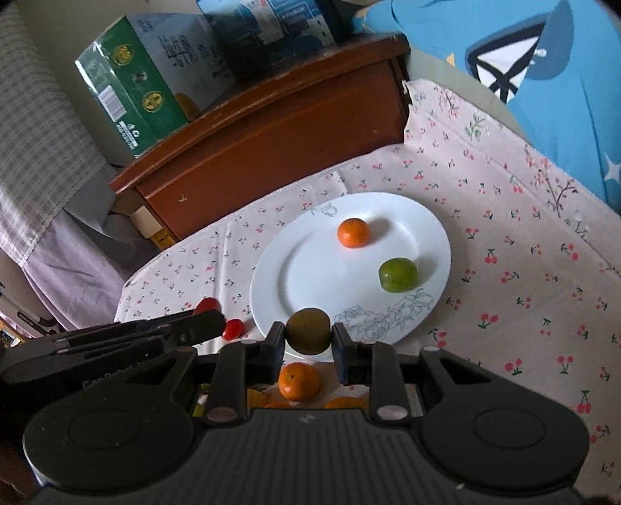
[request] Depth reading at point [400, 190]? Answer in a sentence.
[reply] Point [400, 190] has a depth from the camera of 0.336 metres.
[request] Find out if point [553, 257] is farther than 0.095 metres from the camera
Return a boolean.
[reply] True
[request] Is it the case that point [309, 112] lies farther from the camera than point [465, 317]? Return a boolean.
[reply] True
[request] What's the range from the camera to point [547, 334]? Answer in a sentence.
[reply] The photo places point [547, 334] at a depth of 0.154 metres.
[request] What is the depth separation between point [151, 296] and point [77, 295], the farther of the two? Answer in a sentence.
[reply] With point [151, 296] set to zero depth, point [77, 295] sits at 0.127 metres.
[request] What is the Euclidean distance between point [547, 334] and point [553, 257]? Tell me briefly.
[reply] Straight-line distance, point [547, 334] to point [553, 257]: 0.071 metres.
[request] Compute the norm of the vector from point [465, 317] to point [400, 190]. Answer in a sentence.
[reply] Measured in 3D, the distance from point [465, 317] to point [400, 190] is 0.189 metres.
